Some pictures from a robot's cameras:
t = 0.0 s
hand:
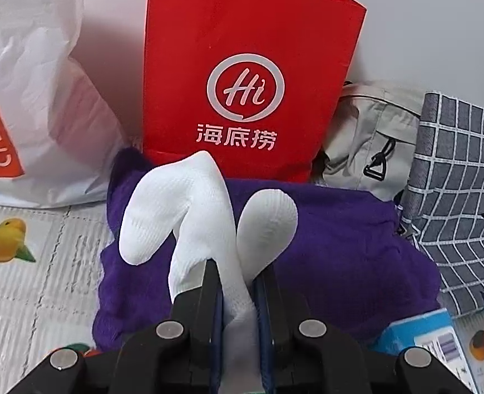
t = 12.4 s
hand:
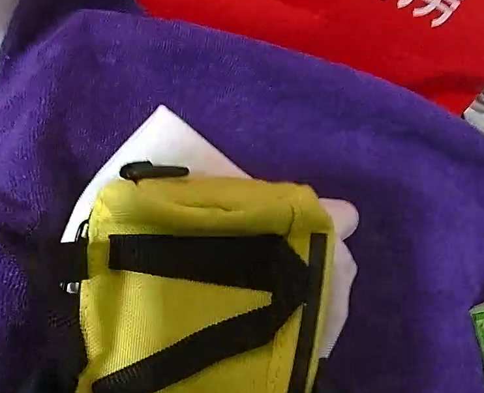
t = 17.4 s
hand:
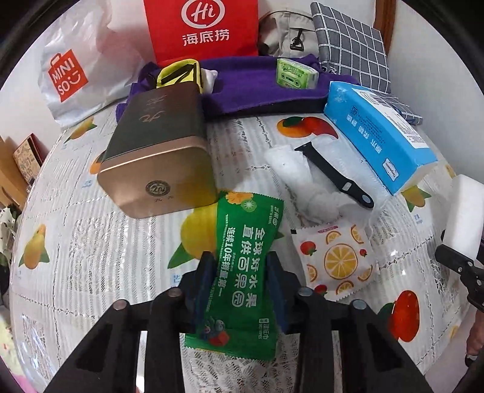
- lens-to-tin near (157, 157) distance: 9.9 cm
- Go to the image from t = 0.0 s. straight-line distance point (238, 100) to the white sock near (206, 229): 28.6 cm
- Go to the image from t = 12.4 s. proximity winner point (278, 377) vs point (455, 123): point (278, 377)
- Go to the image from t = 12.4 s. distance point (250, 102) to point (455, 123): 13.0 cm
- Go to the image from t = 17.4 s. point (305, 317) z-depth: 6.4 cm
